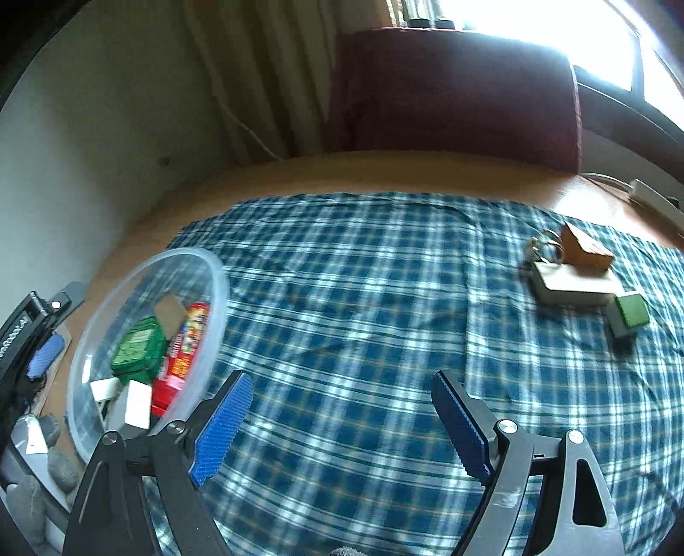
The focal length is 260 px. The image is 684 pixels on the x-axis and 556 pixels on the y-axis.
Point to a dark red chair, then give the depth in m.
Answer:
[449,95], 0.310 m

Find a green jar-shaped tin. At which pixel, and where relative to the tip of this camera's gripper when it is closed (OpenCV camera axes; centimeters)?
(138,349), offset (-14.8, 0.2, 1.2)

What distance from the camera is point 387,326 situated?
6.38 inches

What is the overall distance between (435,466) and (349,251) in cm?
17.3

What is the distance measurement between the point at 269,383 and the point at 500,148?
459mm

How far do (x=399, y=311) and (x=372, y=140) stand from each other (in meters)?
0.41

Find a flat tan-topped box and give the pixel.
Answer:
(572, 285)

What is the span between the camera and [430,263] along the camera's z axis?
0.19 metres

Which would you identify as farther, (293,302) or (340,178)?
(340,178)

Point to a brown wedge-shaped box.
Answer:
(582, 249)

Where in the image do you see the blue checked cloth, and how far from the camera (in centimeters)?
(364, 320), 16.8 centimeters

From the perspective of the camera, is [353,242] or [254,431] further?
[353,242]

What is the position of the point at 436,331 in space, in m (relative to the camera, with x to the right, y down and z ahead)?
(0.057, 0.023, 0.152)

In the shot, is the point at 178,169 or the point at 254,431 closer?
the point at 254,431

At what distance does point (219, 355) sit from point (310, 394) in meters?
0.08

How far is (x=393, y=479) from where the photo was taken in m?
0.10

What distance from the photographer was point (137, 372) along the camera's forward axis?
133 mm

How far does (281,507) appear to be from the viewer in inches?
3.87

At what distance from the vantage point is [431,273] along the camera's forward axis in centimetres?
18.4

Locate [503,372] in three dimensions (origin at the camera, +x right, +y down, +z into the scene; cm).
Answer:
(9.1, 4.4, 12.4)

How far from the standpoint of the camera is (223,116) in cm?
52.7

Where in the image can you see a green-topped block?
(629, 315)

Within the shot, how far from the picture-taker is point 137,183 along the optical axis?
43.1cm
